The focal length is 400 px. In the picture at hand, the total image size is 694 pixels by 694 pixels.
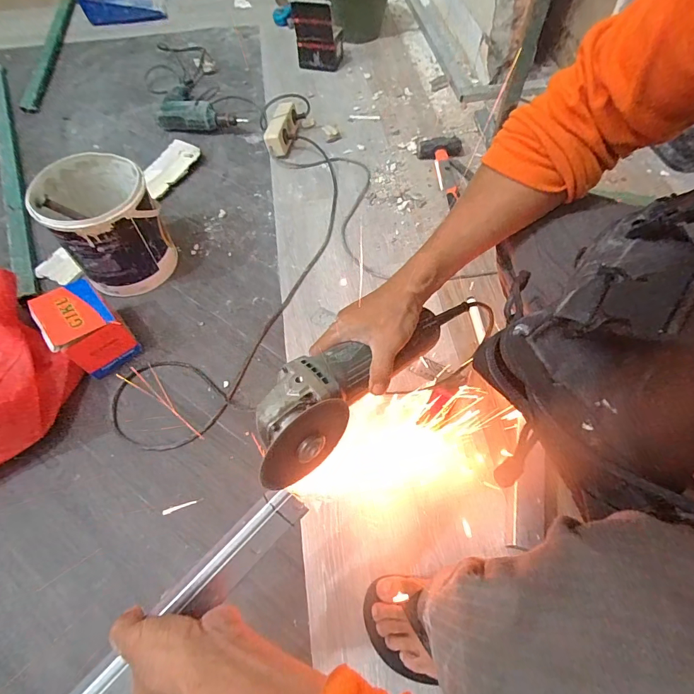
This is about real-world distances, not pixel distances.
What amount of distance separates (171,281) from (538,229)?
672mm

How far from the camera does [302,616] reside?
20.42 inches

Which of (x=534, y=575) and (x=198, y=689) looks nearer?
(x=534, y=575)

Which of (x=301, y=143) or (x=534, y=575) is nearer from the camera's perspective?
(x=534, y=575)

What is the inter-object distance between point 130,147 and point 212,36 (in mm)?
584

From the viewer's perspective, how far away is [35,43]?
133.6cm

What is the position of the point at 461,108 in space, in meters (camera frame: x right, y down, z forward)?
(0.314, -0.654, 1.088)

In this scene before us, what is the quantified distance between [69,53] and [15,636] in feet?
4.98

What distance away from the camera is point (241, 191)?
0.94m

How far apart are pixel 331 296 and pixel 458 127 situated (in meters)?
0.63

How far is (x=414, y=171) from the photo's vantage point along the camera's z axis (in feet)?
3.14

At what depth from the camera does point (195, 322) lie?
2.468 ft

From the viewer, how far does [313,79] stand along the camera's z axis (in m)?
1.18

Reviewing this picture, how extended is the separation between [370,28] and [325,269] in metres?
0.96

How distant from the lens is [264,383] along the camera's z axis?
0.68 m

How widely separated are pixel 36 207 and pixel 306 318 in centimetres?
47.8

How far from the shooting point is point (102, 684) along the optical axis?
315 millimetres

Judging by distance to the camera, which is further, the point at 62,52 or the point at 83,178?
the point at 62,52

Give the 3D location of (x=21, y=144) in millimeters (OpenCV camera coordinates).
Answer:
(-811, -505, 988)

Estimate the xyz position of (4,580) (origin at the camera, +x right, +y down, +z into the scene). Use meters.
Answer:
(-0.479, 0.326, 0.554)

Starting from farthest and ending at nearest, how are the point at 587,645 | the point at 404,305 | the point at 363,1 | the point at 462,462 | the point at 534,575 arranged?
the point at 363,1, the point at 462,462, the point at 404,305, the point at 534,575, the point at 587,645

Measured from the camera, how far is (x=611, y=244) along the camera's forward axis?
29.1cm

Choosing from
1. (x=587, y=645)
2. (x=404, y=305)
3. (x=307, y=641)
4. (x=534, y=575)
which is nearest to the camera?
(x=587, y=645)
